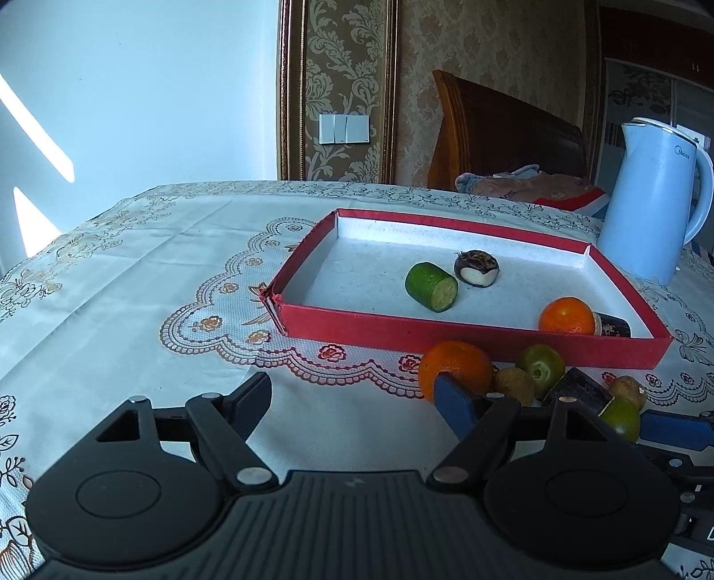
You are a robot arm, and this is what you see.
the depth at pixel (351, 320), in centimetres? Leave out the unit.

20.6

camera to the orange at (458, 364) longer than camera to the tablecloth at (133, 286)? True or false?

false

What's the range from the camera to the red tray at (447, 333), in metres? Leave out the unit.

0.202

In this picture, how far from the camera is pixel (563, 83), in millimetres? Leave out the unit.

1705

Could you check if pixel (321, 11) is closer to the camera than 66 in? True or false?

true

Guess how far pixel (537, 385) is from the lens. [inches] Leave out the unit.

6.8

